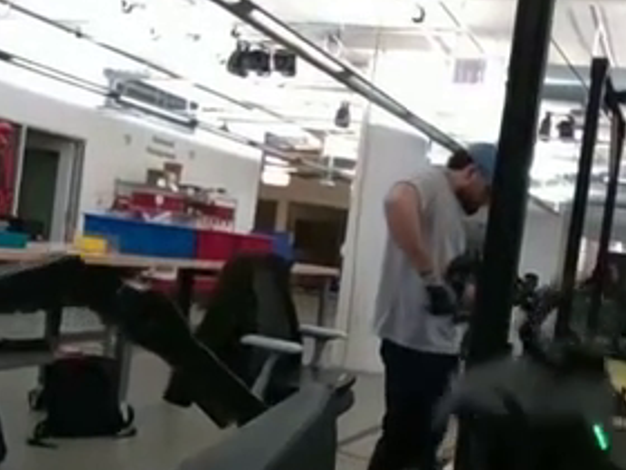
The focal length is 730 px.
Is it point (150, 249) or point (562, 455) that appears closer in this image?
point (562, 455)

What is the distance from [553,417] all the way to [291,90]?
576.0 centimetres

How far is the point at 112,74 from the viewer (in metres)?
5.970

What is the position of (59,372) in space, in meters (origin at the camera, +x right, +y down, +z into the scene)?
(-1.230, 0.688, 3.804)

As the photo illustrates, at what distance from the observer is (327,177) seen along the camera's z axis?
5855mm

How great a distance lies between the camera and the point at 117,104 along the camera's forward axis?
599.2cm

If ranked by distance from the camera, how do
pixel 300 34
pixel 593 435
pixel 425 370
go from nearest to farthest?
1. pixel 593 435
2. pixel 425 370
3. pixel 300 34

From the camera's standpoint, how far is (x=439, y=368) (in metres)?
2.238

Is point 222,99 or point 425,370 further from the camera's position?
point 222,99

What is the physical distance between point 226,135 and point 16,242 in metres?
2.620

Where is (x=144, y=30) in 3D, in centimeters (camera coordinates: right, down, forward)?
(-123.0, -153.1, 590.3)

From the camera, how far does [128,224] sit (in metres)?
4.353

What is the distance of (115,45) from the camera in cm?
589.6

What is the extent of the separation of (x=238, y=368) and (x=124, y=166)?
326.9 cm

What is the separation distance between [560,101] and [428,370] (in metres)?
3.338

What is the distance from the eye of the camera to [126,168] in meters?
5.947

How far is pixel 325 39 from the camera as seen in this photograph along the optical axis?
5635mm

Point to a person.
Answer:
(423, 321)
